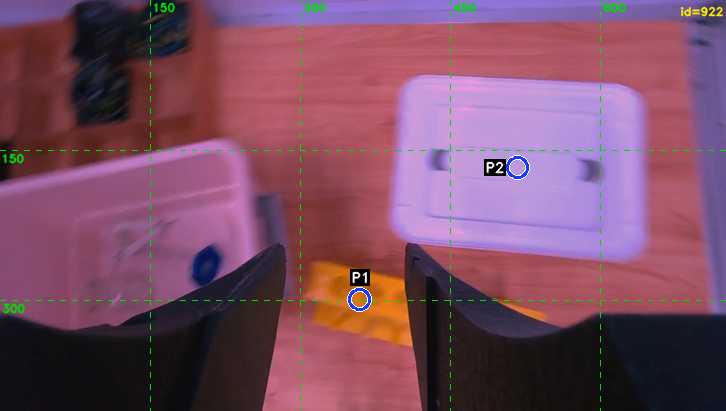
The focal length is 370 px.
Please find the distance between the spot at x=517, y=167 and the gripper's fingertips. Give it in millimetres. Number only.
376

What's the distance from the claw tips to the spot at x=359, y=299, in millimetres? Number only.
230

